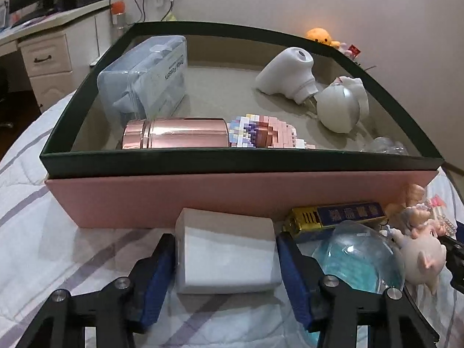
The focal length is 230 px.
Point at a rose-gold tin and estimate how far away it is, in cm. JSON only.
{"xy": [174, 133], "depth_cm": 10.6}
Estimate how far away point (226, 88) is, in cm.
22.5
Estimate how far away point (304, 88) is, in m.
0.20
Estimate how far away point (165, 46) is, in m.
0.14
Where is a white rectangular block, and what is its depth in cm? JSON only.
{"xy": [226, 255], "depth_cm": 9.9}
